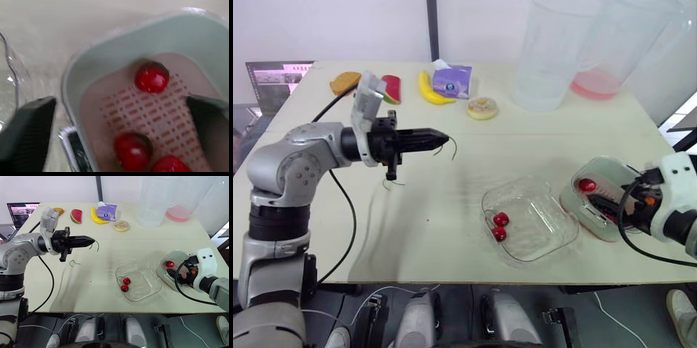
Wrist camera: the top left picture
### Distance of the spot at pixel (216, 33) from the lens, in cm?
15.9 cm

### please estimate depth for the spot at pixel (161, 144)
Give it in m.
0.170 m

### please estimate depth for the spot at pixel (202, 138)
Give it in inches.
3.5 in

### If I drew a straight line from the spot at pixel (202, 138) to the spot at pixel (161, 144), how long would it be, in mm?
86 mm

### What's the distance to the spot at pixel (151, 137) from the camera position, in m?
0.171 m

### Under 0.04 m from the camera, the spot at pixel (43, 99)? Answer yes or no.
no

